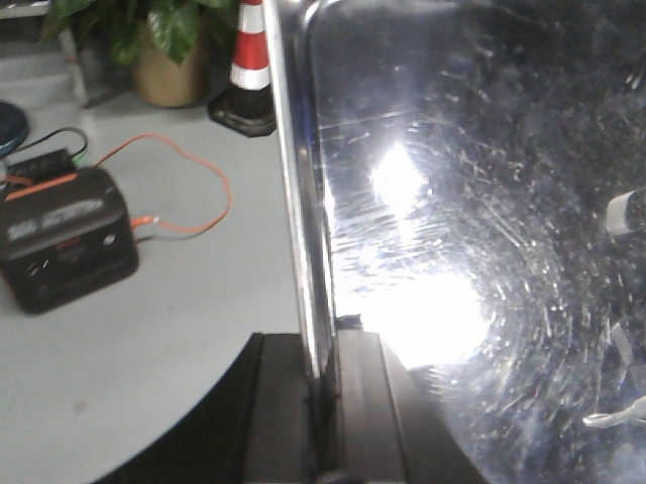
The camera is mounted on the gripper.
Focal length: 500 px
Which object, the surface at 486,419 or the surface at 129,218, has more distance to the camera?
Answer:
surface at 129,218
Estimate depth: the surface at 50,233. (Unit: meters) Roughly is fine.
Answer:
1.4
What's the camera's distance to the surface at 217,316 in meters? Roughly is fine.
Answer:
1.3
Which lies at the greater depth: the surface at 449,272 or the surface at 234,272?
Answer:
surface at 234,272
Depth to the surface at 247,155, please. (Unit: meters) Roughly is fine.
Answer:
1.9
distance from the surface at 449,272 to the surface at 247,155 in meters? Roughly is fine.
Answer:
1.8
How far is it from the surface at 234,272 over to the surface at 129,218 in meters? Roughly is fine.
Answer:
0.4
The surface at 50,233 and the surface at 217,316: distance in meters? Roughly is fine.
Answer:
0.6
